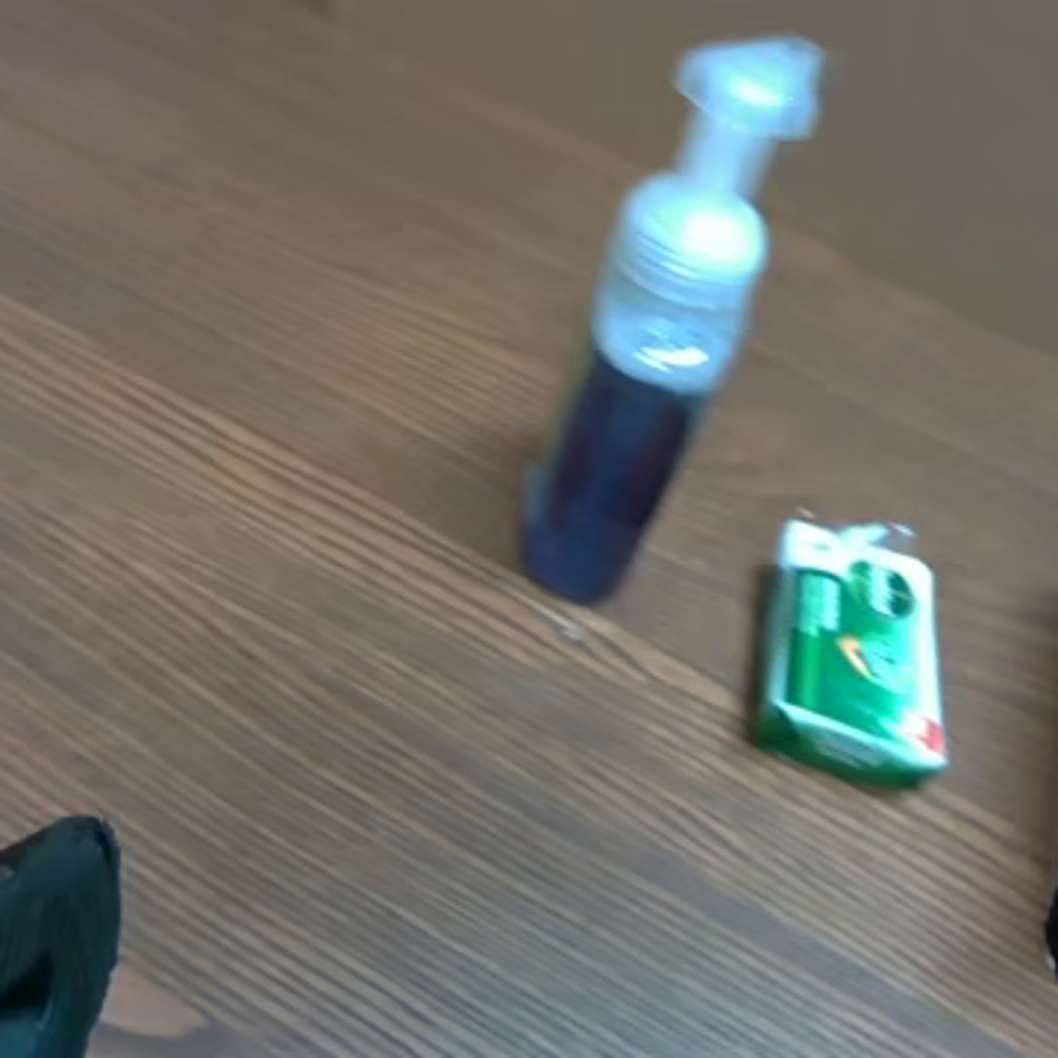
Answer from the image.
What's the actual width across the green-and-white Dettol pack at pixel [847, 718]?
2.3 in
